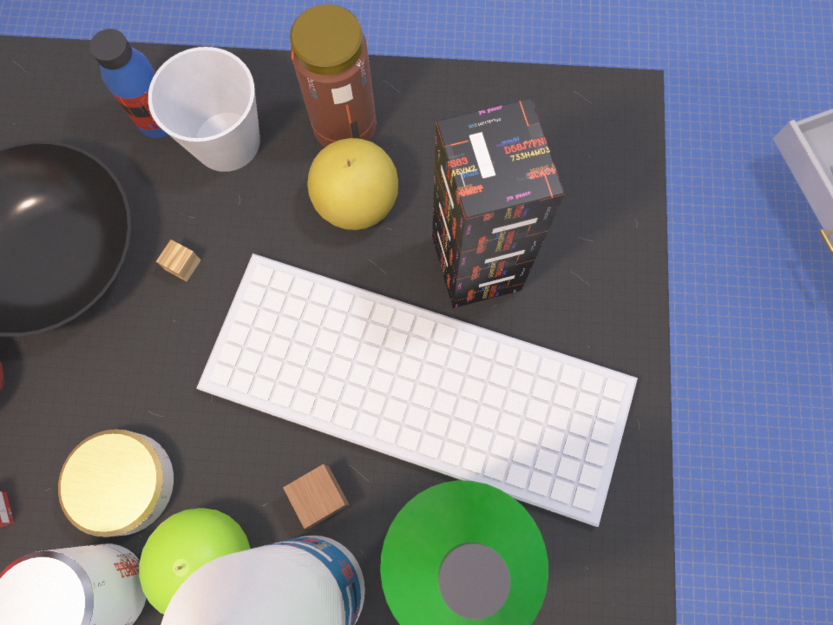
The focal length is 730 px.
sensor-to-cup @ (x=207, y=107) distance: 0.694 meters
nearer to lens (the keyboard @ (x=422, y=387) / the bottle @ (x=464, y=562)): The bottle
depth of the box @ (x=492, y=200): 0.457 meters
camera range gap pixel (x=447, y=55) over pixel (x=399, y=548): 1.434 meters
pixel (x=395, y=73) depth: 0.721 meters
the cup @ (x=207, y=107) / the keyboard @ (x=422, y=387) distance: 0.337 meters
